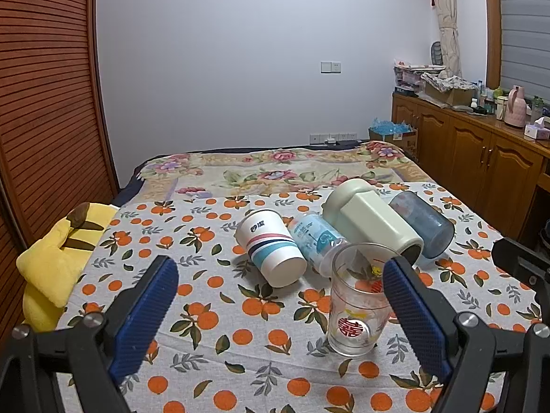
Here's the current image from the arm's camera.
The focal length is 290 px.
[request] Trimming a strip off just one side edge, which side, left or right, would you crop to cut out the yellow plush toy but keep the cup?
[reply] Left.
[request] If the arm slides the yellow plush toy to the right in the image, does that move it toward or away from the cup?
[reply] Toward.
